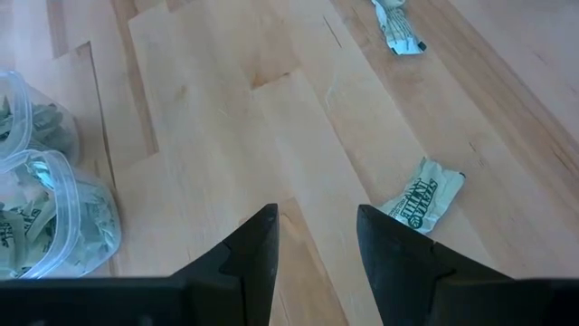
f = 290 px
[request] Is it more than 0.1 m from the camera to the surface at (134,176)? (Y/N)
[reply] Y
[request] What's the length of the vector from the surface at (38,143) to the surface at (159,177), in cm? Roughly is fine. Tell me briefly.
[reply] The estimated distance from the surface at (159,177) to the surface at (38,143) is 9 cm.
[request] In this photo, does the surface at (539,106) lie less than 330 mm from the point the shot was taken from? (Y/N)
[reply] Y
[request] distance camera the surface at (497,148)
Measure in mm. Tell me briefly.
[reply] Measured from the camera, the surface at (497,148) is 180 mm away.
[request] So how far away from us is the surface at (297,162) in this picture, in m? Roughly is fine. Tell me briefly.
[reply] The depth of the surface at (297,162) is 0.21 m.
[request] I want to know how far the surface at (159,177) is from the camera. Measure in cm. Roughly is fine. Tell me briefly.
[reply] The surface at (159,177) appears at a camera distance of 23 cm.
